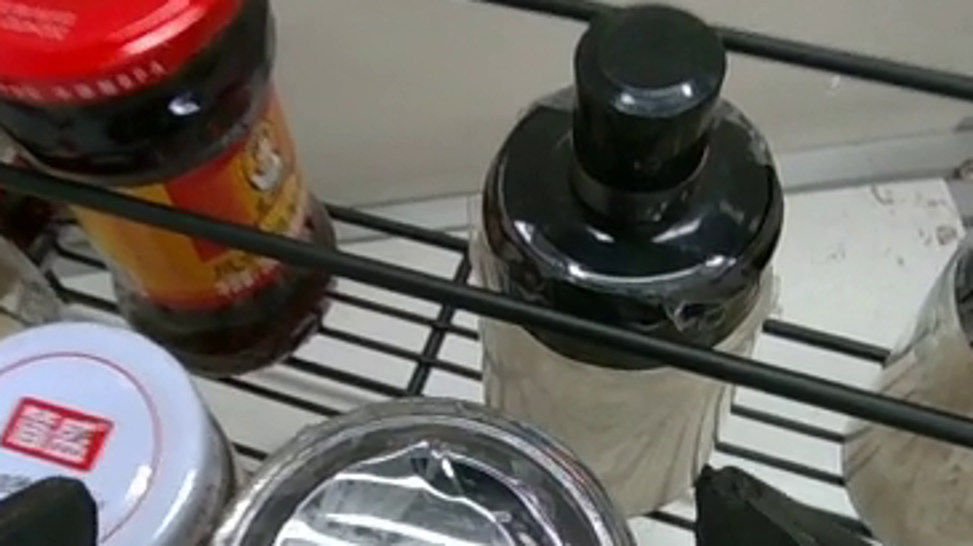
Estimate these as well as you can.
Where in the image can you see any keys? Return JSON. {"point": null}
